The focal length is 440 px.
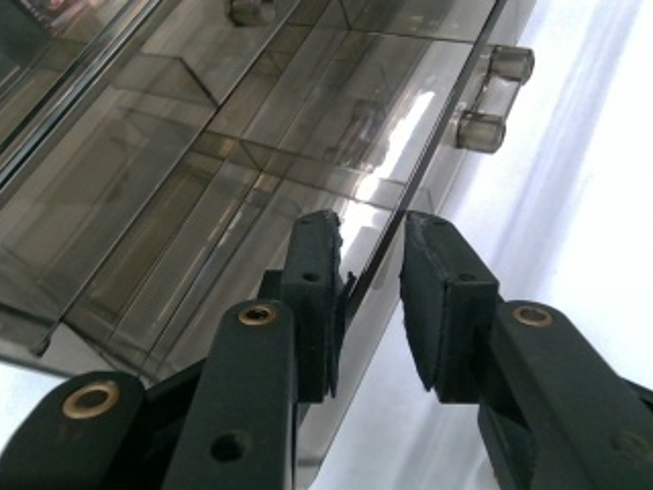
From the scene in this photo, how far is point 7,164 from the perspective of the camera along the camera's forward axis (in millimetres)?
92

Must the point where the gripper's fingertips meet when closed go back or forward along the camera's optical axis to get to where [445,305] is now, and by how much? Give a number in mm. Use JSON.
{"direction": "back", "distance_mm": 34}

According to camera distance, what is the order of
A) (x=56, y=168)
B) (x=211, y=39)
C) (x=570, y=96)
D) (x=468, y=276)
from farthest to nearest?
(x=570, y=96) > (x=211, y=39) > (x=56, y=168) > (x=468, y=276)

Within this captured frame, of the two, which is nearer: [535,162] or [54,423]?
[54,423]

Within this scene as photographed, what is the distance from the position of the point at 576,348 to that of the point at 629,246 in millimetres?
98

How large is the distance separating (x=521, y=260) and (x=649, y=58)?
0.098m

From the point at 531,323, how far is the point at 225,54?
0.105 meters

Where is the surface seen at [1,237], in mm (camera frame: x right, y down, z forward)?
(-69, -2, 95)

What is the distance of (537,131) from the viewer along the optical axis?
16.8 centimetres

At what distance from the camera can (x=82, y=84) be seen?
9.6cm

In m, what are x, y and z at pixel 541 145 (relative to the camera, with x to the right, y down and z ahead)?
(0.082, -0.038, 0.165)

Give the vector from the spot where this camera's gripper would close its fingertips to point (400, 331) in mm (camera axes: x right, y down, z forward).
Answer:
(12, 28, 39)

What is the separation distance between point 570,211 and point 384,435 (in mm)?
98

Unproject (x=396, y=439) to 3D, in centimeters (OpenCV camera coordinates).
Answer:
(2.2, 6.1, 13.7)

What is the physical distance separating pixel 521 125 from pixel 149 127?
0.136m

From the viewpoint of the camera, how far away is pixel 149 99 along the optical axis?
0.111 metres

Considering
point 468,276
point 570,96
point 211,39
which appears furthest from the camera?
point 570,96

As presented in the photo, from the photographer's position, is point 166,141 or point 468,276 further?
point 166,141

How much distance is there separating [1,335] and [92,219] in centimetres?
3.2

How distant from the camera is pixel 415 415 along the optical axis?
0.453 ft

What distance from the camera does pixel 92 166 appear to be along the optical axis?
0.346 feet

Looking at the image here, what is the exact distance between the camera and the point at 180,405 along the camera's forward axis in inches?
2.63

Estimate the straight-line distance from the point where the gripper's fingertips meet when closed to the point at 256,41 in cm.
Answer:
7.3

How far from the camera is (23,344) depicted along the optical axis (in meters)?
0.104

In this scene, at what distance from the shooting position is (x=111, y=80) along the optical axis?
0.102 meters

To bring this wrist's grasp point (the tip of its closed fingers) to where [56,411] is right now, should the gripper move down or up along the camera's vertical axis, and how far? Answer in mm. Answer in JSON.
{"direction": "down", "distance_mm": 19}

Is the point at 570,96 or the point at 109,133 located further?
the point at 570,96
